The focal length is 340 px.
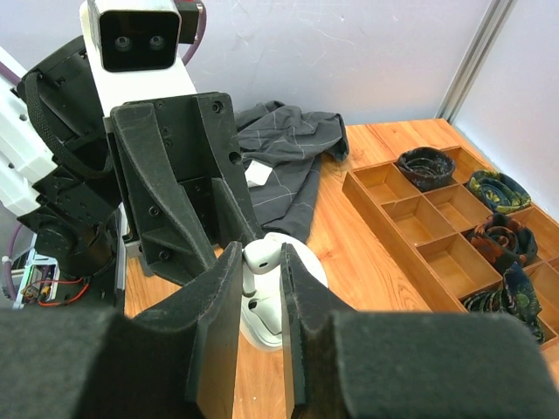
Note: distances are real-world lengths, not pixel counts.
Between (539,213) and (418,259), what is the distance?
0.254m

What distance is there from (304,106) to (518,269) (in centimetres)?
49.7

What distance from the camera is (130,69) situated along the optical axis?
0.198m

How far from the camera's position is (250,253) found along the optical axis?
142mm

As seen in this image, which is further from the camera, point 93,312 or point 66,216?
point 66,216

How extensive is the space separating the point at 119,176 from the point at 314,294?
0.534 feet

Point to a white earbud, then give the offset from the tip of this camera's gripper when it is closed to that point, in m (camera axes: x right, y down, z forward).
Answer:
(260, 255), offset (0.000, 0.000, -0.008)

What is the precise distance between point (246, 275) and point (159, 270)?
0.081 metres

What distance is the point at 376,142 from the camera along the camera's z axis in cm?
72.3

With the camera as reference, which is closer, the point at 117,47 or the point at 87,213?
the point at 117,47

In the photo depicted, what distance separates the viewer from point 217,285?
0.316ft

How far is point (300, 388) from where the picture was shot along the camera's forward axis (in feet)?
0.188

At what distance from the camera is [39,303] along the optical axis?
16.20 inches

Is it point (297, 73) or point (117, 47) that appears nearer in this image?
point (117, 47)

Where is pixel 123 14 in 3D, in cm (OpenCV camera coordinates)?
(-7.5, -9.4, 16.4)

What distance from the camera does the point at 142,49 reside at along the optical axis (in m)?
0.188

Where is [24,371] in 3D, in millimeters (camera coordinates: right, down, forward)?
(-23, 15, 31)

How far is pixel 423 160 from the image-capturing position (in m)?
0.597
